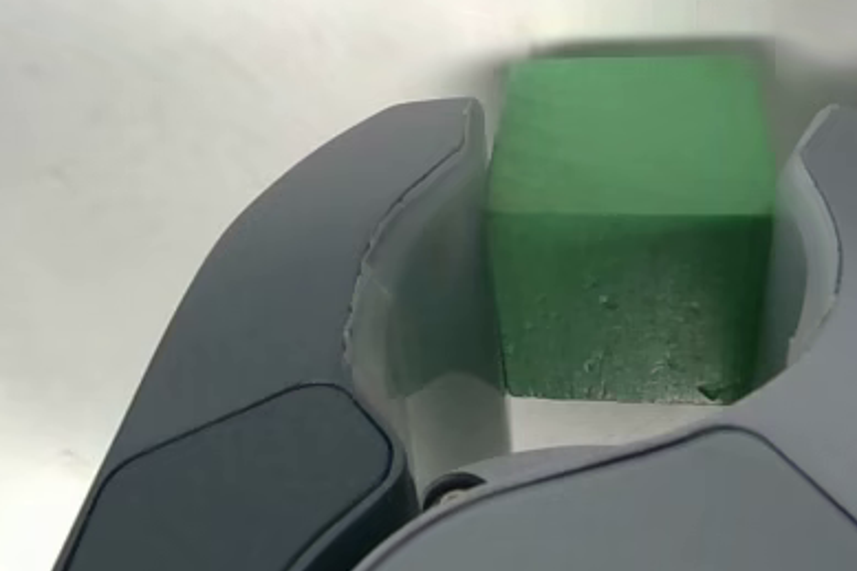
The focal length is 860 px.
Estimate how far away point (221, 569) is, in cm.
6.2
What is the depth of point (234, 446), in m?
0.071
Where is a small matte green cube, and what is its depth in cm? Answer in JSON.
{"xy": [628, 225], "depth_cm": 10.9}
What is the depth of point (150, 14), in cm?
17.4
